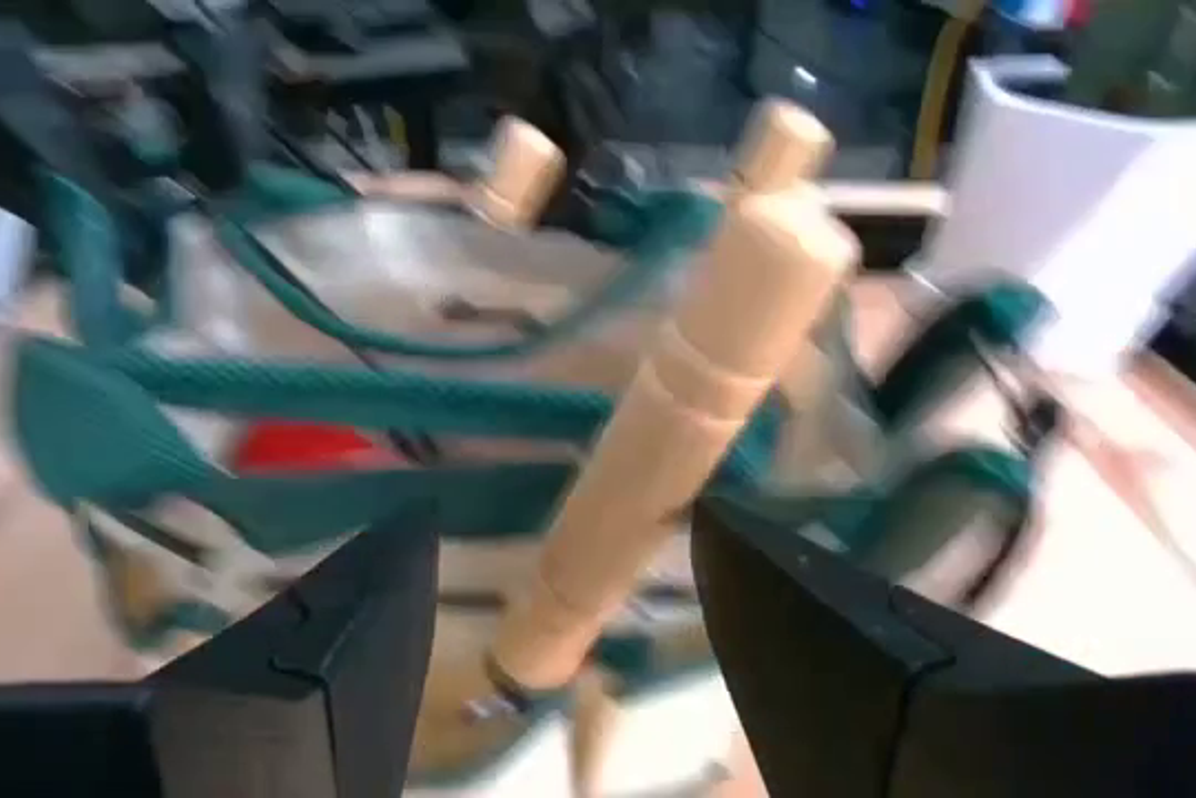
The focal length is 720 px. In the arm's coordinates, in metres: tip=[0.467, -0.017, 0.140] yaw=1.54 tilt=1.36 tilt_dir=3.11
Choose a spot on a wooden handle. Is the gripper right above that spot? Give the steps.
Wooden handle: pixel (685, 400)
Where the gripper would land: (579, 520)
Gap right in the image: about 0.013 m
Gap up in the image: about -0.003 m
Image right, in the arm's axes = (cos(yaw), sin(yaw)) = (cos(1.54), sin(1.54)) = (0.031, 1.000)
Image up, in the arm's axes = (-sin(yaw), cos(yaw)) = (-1.000, 0.031)
Move = gap right * image right + gap up * image up = 0.013 * (0.031, 1.000) + (-0.003) * (-1.000, 0.031) = (0.003, 0.013) m
Target = tip + move = (0.467, -0.017) + (0.003, 0.013) = (0.470, -0.004) m
Length of the move = sqrt(0.003^2 + 0.013^2) = 0.013 m
Lined up (within 0.02 m)? 0.013 < 0.02, so yes
